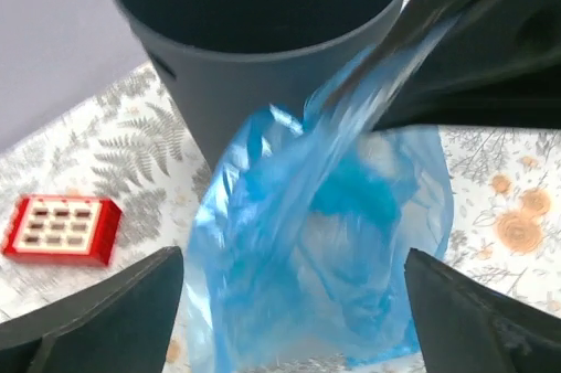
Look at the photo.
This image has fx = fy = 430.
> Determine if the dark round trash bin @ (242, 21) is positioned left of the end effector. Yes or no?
yes
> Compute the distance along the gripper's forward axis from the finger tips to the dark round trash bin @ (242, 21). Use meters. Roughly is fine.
It's 0.31 meters.
